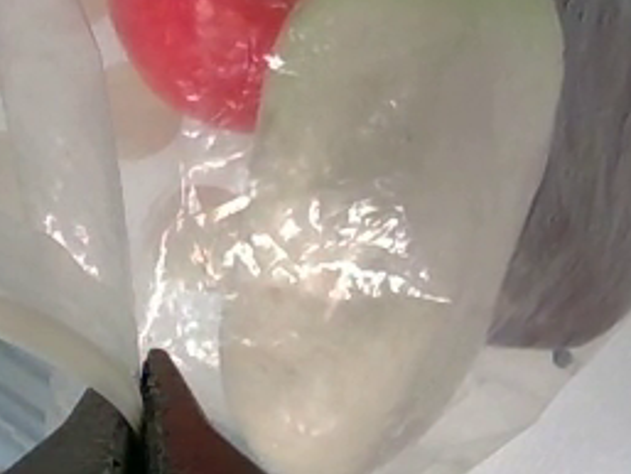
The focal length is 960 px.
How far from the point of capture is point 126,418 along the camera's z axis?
111 mm

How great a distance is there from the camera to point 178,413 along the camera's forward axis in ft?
0.368

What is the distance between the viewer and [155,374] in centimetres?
12.8

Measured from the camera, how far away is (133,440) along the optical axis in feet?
0.356

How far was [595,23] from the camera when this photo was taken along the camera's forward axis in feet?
0.810
